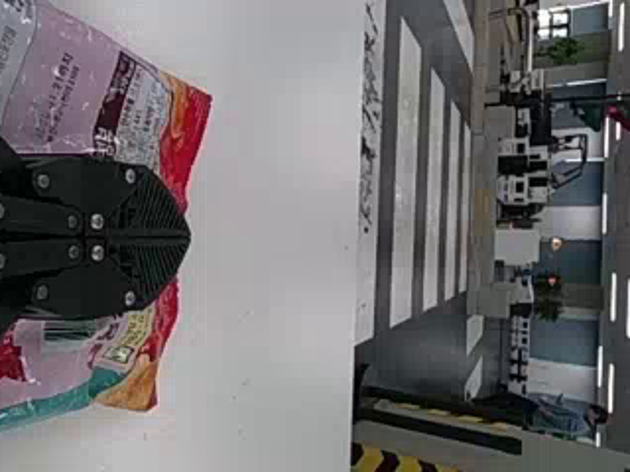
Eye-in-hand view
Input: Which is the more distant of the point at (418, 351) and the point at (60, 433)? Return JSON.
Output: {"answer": "point at (418, 351)"}
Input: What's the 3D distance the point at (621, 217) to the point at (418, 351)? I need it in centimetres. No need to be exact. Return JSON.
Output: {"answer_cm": 898}
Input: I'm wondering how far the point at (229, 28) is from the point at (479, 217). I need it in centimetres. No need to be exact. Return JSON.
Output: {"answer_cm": 672}
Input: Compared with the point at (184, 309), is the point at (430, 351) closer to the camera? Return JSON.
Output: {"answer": false}
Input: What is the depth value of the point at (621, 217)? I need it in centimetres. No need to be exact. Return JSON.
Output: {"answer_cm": 1000}
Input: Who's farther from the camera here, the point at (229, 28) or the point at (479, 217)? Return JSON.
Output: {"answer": "point at (479, 217)"}
